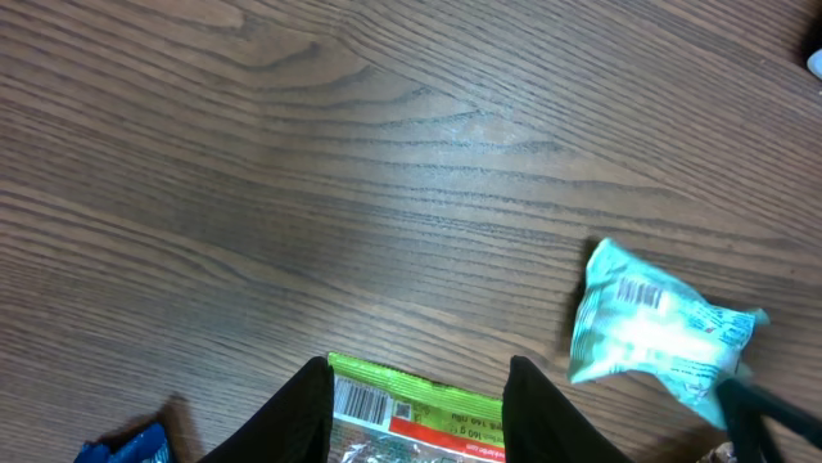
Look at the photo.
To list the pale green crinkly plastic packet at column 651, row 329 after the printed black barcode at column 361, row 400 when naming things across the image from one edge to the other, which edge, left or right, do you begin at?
Left
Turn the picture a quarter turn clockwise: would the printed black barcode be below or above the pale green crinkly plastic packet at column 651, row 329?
Above
